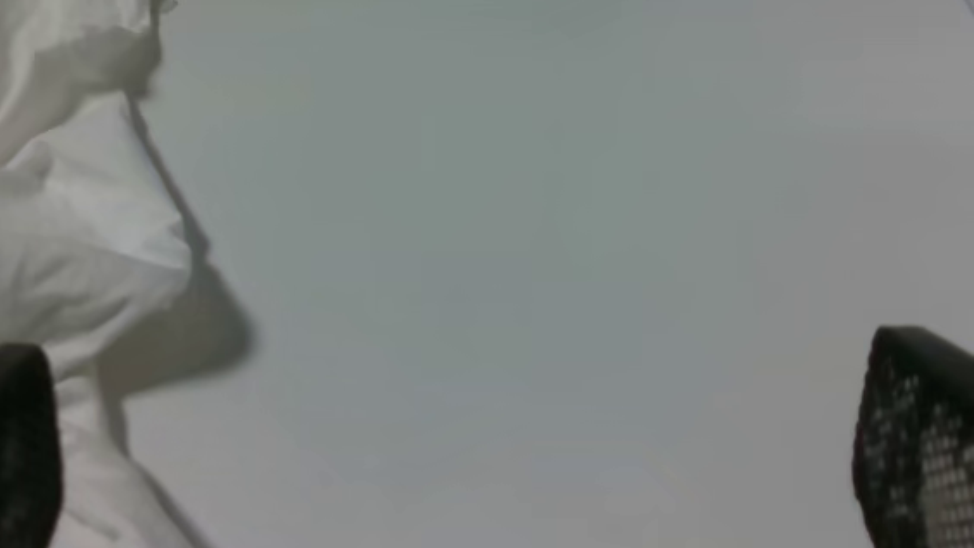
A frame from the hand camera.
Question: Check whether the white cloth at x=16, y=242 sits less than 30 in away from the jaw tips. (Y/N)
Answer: Y

